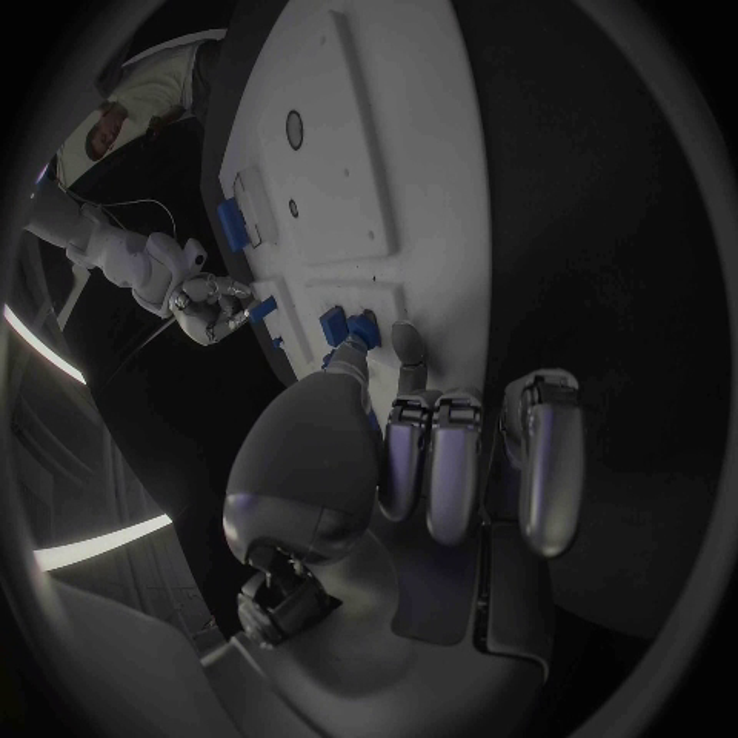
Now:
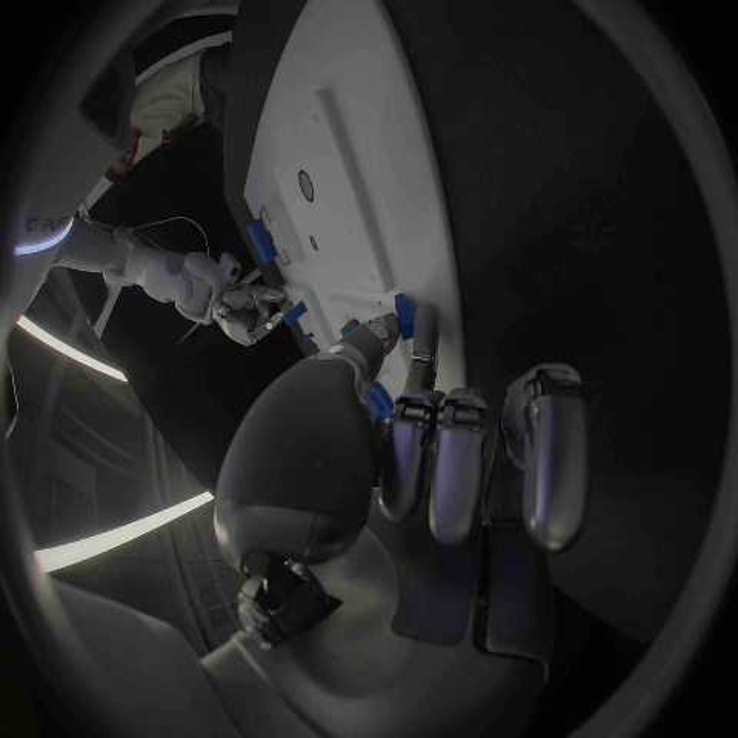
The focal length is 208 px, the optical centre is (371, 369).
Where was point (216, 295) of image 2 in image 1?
[175, 283]
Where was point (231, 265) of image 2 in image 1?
[196, 252]
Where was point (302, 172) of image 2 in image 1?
[292, 113]
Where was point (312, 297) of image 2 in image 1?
[285, 290]
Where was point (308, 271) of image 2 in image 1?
[282, 256]
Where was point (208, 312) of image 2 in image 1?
[165, 302]
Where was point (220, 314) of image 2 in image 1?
[178, 305]
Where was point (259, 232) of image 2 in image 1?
[230, 214]
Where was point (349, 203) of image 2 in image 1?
[352, 136]
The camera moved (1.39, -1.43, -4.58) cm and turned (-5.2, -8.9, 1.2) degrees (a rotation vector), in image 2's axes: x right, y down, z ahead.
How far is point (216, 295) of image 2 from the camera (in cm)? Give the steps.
In image 1: (175, 283)
Lens distortion: too large to triangulate
Depth by eye ~ 31.5 cm
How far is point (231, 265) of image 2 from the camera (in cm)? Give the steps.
In image 1: (196, 252)
Lens distortion: too large to triangulate
Depth by eye ~ 32.4 cm
